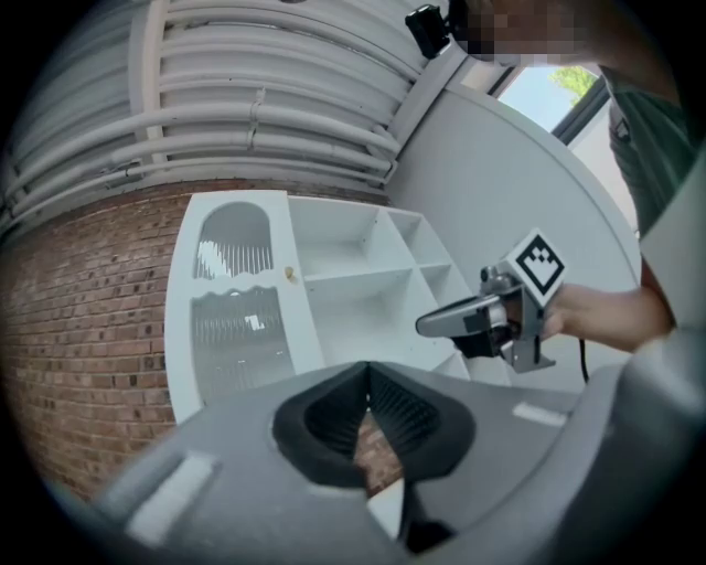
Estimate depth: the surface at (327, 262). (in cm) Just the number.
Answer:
72
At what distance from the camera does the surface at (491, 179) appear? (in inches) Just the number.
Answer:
29
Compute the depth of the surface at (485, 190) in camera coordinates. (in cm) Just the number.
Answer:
77
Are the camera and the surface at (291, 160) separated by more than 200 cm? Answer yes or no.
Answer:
No.
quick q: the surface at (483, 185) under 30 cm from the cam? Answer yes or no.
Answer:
No.
